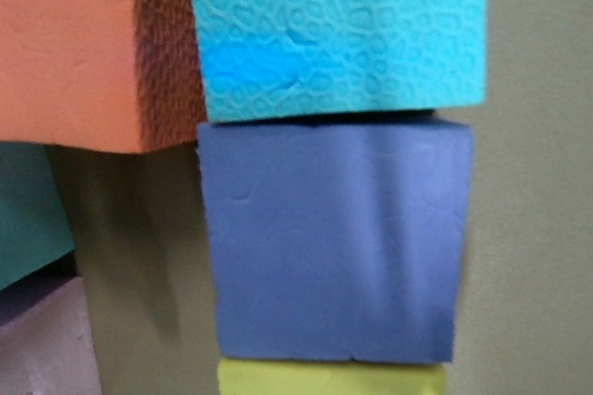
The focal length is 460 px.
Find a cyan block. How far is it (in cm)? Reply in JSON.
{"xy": [341, 44], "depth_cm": 9.0}
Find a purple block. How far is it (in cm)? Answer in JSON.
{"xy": [335, 249], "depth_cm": 10.9}
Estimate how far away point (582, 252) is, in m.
0.16
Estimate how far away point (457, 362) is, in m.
0.18
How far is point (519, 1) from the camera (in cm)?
13.7
